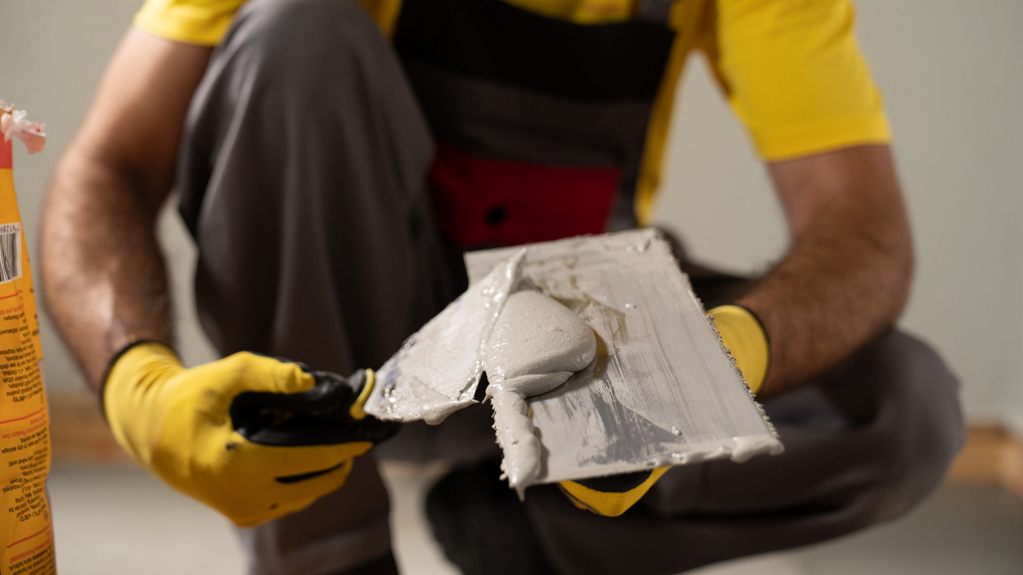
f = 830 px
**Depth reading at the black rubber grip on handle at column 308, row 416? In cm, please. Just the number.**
43.0

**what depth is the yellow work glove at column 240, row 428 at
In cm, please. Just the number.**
43.2

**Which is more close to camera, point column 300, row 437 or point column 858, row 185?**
point column 300, row 437

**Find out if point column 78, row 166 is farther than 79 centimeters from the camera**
no

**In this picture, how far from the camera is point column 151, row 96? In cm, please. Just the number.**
60.5

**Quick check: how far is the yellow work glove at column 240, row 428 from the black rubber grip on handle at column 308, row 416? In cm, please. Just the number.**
3.7

